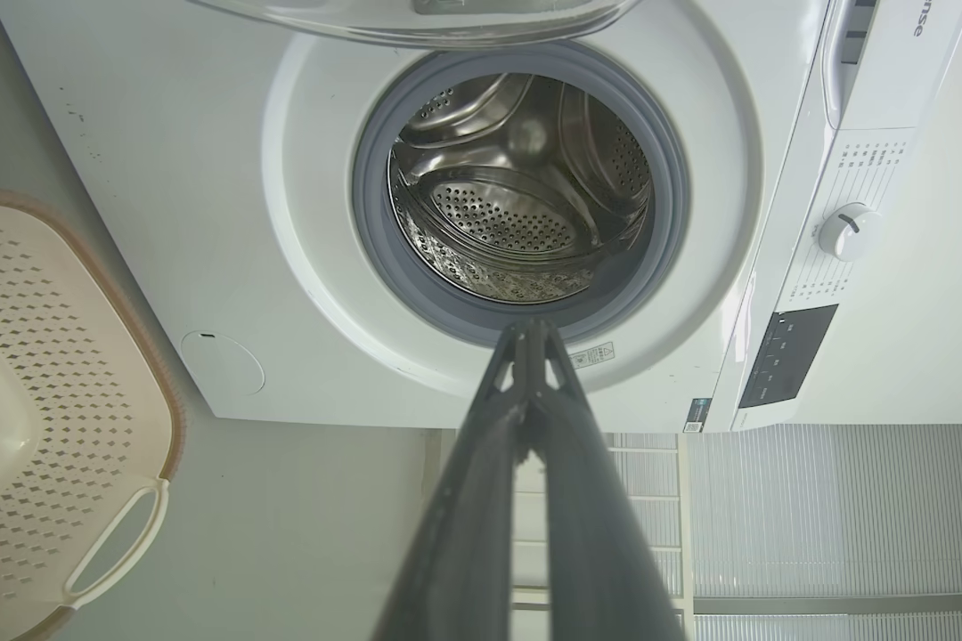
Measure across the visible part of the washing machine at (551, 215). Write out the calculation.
Actual size ≈ 81.8 cm
Edge pixels: (101, 215), (884, 215)
Size in the image = 884 - 101 = 783 px
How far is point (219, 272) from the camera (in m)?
0.487
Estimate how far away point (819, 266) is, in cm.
46.5
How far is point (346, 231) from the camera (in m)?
0.471
